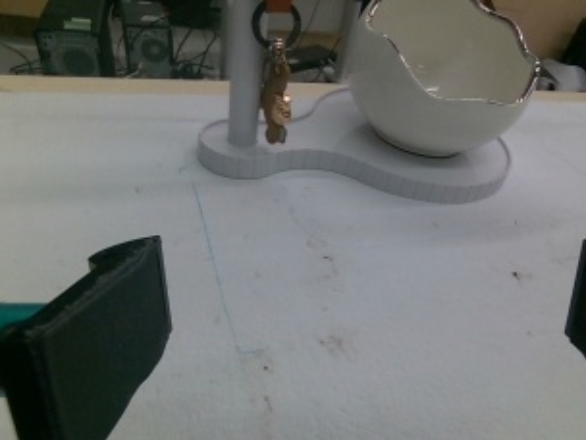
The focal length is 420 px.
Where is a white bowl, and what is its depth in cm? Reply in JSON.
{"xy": [444, 66], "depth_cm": 34.9}
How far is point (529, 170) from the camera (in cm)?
35.9
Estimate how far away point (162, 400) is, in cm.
15.8
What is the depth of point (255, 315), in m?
0.195
